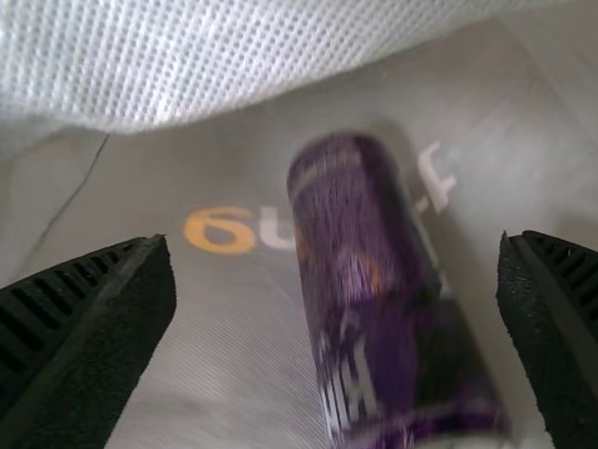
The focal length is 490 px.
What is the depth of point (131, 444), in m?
0.155
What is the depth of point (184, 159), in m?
0.307
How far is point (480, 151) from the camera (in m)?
0.287
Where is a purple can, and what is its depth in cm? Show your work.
Location: (376, 305)
Edge pixels: (310, 335), (462, 310)
Size in pixels = sqrt((462 - 310)^2 + (335 - 310)^2) = 154 px
True size ≈ 5.2 cm
Distance = focal length * true size / size in pixels = 490 * 5.2 / 154 = 16.5 cm
